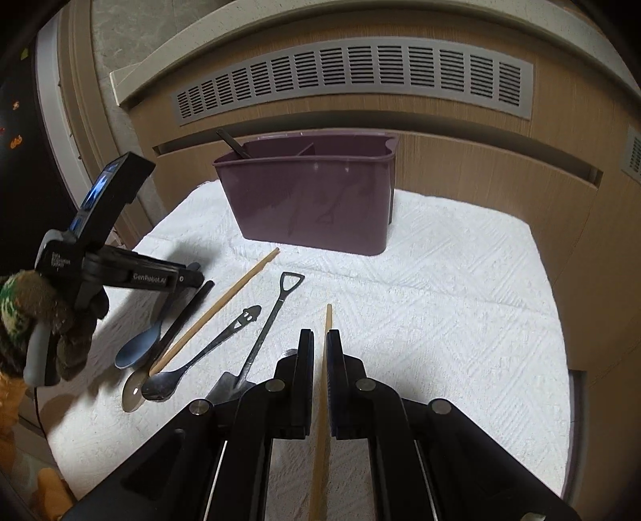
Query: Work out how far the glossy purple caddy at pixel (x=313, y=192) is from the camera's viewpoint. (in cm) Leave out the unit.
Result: 21.6
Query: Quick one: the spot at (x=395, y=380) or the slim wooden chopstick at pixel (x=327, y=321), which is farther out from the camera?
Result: slim wooden chopstick at pixel (x=327, y=321)
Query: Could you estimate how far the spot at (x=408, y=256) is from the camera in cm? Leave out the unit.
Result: 24.1
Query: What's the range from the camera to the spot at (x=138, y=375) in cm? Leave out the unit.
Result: 17.3
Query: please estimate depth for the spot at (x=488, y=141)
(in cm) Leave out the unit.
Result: 23.2
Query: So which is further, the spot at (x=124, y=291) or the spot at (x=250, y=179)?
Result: spot at (x=124, y=291)
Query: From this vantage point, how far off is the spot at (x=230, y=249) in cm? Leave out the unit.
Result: 28.7
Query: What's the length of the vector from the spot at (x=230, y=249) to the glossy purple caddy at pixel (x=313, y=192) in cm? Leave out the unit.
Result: 13.2
